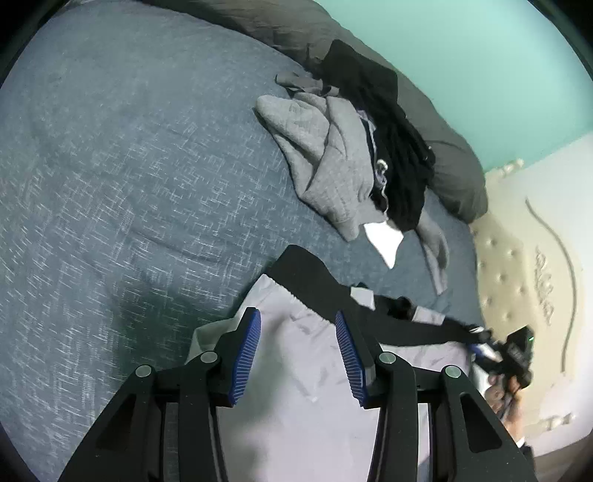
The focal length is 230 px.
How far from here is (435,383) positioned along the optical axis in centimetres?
6.6

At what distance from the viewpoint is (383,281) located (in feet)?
1.202

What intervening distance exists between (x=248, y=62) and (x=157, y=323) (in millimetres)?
464

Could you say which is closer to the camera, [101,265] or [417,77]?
[101,265]

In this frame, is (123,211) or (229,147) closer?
(123,211)

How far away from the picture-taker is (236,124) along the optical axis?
25.9cm

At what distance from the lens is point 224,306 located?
189mm

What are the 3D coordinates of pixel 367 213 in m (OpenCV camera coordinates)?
(0.118, -0.075, 0.369)

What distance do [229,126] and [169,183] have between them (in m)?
0.122

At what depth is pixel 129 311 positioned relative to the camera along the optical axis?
13.6 cm

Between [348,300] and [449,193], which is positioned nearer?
[348,300]

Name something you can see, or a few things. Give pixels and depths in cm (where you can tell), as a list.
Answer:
- black garment (386,141): 32.8 cm
- lilac cloth (289,389)
- dark grey duvet (456,174): 66.3 cm
- blue bedspread (111,185): 14.7 cm
- teal wall (482,74)
- black waistband (311,276): 24.1 cm

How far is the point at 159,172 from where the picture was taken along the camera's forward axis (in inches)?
7.13

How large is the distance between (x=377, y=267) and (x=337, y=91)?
1.070ft

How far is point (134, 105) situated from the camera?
0.565 ft

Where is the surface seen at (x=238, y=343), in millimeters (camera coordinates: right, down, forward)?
(-24, 35, 88)

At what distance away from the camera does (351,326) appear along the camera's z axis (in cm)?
10.1

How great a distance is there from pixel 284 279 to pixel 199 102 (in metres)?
0.254
